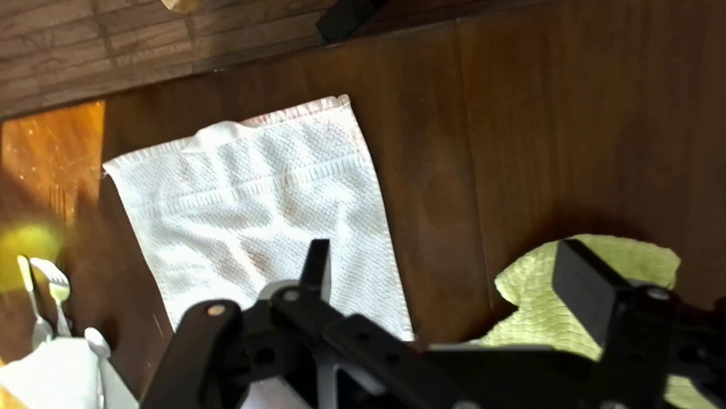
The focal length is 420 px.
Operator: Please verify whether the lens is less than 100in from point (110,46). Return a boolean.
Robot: true
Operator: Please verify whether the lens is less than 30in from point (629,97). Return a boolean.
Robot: true
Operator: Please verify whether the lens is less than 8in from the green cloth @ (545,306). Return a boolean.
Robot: false
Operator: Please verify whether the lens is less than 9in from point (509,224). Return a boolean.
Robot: false
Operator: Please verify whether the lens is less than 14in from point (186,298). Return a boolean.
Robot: false
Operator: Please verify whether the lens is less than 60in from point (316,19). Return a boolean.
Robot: true
